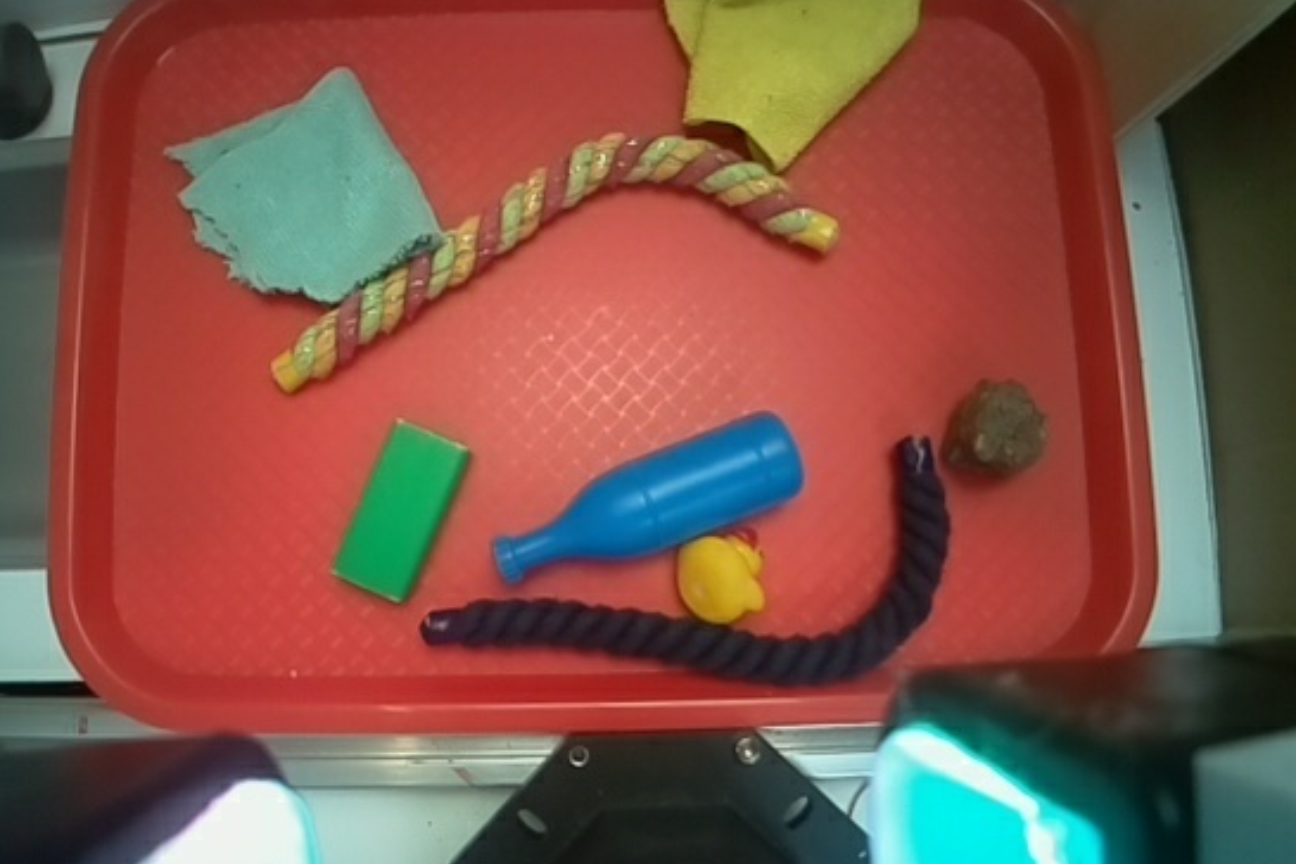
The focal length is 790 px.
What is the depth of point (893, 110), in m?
0.311
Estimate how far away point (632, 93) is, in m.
0.311
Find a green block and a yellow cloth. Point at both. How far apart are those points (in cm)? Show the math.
Green block: at (404, 513), depth ≈ 28.6 cm
Yellow cloth: at (789, 24), depth ≈ 29.6 cm
Difference across the image ≈ 23.9 cm
Depth difference = 29.6 - 28.6 = 1.0 cm
Total distance = √(difference across the image² + depth difference²) = √(23.9² + 1.0²) = 23.9 cm
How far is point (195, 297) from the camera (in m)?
0.303
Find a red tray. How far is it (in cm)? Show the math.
Location: (594, 680)
Edge pixels: (60, 340), (1135, 340)
Size in the image = 1135 - 60 = 1075 px
Actual size ≈ 41.3 cm
Distance from the camera = focal length × actual size / size in the image = 790 × 41.3 / 1075 = 30.4 cm
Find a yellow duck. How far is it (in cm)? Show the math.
Location: (715, 575)
Edge pixels: (717, 534), (722, 622)
Size in the image = √((722 - 717)² + (622 - 534)²) = 88 px
Actual size ≈ 3.2 cm
Distance from the camera = focal length × actual size / size in the image = 790 × 3.2 / 88 = 28.7 cm
